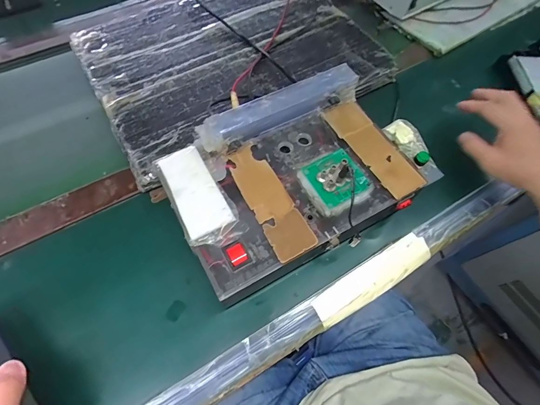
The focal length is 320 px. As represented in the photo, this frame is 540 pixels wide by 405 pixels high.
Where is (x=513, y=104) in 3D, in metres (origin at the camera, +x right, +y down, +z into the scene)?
(0.329, -0.133, 0.428)

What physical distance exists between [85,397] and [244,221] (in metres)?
0.274

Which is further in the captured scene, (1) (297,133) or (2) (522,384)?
(2) (522,384)

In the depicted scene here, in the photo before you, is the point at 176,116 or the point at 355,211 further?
the point at 176,116

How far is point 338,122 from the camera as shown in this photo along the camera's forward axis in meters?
0.452

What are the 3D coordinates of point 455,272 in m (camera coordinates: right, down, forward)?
(0.674, 0.254, 1.148)

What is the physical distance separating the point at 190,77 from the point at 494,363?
1385 millimetres

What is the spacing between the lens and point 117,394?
378 millimetres

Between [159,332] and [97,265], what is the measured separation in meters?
0.124

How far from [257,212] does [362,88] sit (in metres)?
0.339

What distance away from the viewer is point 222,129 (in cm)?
39.2

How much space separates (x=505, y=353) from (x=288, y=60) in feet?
4.214

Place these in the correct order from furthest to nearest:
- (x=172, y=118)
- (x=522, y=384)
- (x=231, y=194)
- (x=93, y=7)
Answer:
(x=522, y=384)
(x=93, y=7)
(x=172, y=118)
(x=231, y=194)

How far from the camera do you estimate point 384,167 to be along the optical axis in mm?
421

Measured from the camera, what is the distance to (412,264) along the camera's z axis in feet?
1.401

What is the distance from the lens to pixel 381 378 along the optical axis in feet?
1.554

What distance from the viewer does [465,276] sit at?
1.120 meters

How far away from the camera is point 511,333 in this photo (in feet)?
3.521

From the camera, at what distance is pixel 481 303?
1.116 meters

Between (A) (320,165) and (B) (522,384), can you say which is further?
(B) (522,384)

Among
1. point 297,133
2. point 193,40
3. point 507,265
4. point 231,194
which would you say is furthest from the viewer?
point 507,265

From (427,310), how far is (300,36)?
108.2 cm

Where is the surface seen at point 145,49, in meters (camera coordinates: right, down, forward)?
(-0.223, -0.275, 0.569)
